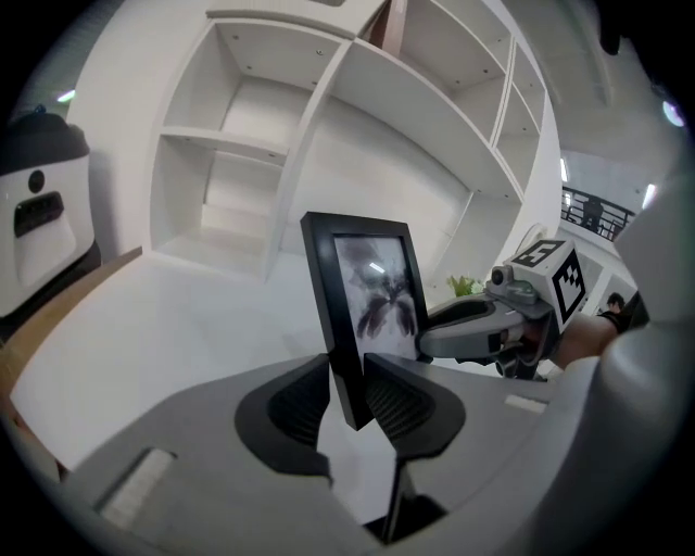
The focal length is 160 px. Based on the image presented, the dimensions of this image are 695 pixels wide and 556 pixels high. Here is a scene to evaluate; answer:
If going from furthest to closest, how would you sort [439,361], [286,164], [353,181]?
[353,181], [439,361], [286,164]

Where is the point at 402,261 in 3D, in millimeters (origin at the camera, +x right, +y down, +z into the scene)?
(53, -15, 152)

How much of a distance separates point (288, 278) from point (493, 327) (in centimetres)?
38.9

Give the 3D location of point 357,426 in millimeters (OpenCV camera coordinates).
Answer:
(8, 120, 104)

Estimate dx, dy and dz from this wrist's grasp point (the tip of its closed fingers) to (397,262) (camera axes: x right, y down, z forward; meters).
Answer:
(0.039, -0.067, 0.038)

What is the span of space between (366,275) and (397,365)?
0.064m

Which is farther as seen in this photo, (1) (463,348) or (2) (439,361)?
(2) (439,361)

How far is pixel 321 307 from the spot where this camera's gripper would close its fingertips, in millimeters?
41

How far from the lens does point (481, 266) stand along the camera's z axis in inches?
21.40

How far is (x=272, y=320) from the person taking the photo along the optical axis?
252 millimetres

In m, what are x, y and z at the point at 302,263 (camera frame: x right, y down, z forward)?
(-0.139, -0.041, 0.493)

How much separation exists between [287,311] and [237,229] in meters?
0.371

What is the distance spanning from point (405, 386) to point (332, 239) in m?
0.092

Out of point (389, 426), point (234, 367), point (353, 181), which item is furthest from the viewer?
point (353, 181)

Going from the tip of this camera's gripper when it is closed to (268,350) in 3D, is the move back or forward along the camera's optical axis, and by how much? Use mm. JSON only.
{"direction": "forward", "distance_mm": 93}

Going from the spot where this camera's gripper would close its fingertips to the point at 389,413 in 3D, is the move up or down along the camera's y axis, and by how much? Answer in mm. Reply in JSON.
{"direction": "down", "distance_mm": 28}

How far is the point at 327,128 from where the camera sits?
1.311ft

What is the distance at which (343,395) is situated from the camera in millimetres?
108

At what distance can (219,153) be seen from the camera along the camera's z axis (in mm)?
342

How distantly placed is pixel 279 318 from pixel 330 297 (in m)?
0.193

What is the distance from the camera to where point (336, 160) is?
0.455 meters

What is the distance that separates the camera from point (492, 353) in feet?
0.356

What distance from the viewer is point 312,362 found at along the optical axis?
0.094 meters

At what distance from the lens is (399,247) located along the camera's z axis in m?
0.152

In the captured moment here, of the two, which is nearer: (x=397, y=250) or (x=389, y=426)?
(x=389, y=426)

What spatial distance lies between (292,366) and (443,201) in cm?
78.6

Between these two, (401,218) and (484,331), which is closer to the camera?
(484,331)
